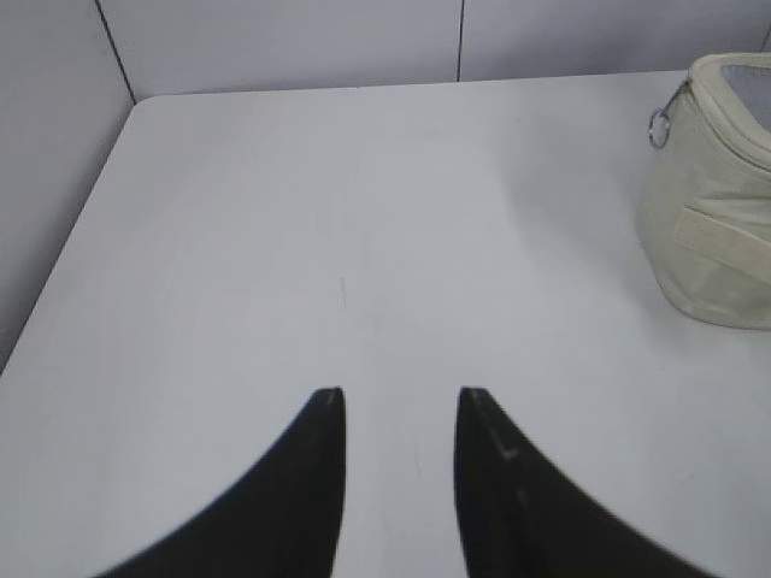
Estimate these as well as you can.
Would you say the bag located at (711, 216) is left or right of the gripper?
right
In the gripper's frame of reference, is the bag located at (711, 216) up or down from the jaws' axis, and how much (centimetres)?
down by 3.5cm
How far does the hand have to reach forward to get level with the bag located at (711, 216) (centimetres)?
29.2cm
